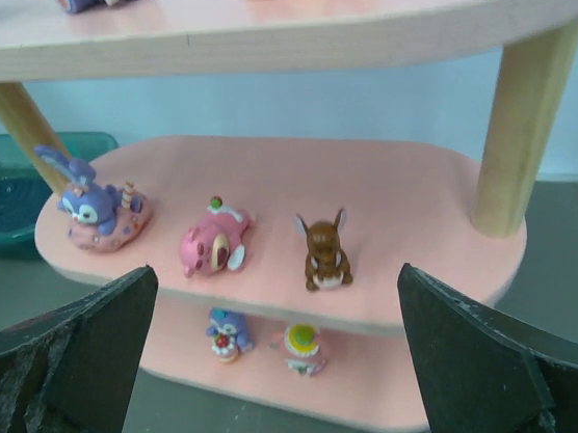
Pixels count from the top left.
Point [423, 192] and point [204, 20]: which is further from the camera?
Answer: point [423, 192]
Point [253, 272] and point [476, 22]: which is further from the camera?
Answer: point [253, 272]
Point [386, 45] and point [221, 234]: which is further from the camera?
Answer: point [221, 234]
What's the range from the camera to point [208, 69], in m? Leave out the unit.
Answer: 0.147
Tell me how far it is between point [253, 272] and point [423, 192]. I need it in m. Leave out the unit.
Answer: 0.138
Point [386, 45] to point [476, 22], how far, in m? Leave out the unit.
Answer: 0.027
